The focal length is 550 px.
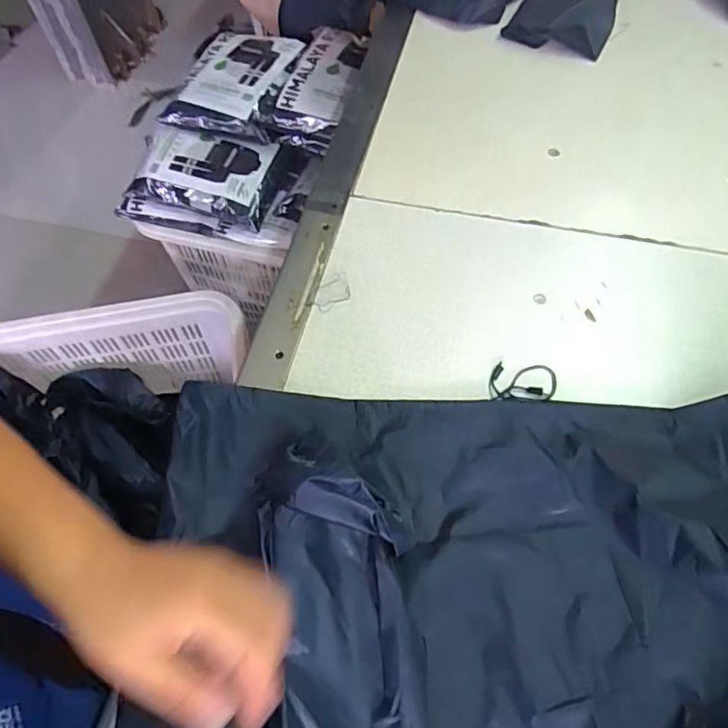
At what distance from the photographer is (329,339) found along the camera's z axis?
0.576 metres

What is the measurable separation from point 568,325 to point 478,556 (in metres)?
0.270

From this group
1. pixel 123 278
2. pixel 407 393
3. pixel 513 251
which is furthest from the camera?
pixel 123 278

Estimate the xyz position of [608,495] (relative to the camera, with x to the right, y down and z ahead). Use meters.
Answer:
(0.204, 0.110, 0.458)

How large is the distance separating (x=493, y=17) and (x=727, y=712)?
971mm

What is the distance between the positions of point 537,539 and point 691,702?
0.464 ft

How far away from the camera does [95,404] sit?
118.5 cm

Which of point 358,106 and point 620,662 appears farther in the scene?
point 358,106

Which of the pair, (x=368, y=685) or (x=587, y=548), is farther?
(x=587, y=548)

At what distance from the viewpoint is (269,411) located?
19.85 inches

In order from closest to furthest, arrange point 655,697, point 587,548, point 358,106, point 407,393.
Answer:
point 655,697
point 587,548
point 407,393
point 358,106

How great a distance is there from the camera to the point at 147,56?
7.255ft

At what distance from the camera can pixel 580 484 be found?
0.471 m

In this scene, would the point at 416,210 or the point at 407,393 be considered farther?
the point at 416,210

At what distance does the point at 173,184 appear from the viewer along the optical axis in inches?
46.33

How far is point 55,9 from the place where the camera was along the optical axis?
178.8 cm

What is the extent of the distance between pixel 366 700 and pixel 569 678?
148 millimetres

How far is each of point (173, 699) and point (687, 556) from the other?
367 millimetres

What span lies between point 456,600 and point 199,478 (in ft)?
0.765

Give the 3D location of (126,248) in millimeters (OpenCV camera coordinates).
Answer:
(-814, -396, 1881)

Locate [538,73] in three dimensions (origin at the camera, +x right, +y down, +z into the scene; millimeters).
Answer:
(259, -431, 815)

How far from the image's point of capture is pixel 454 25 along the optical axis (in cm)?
90.7

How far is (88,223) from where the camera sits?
72.57 inches
